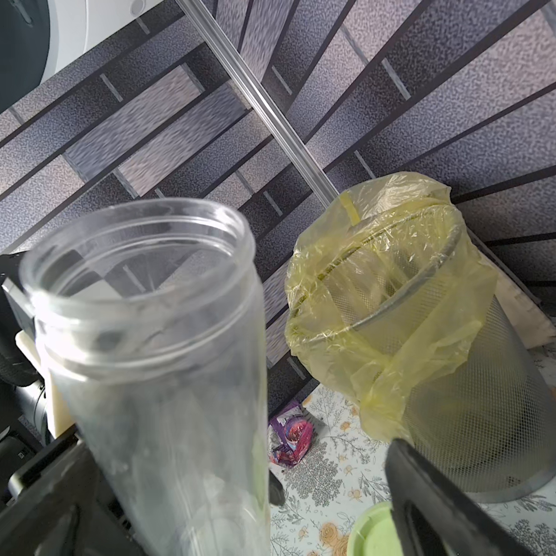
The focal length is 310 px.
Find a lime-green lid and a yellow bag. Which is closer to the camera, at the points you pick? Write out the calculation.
Lime-green lid: at (374, 539), depth ≈ 27.6 cm
Yellow bag: at (389, 281), depth ≈ 48.5 cm
Comparison: 27.6 < 48.5
Closer to the camera: lime-green lid
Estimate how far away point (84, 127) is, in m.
0.709
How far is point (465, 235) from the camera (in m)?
0.301
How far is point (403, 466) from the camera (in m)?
0.088
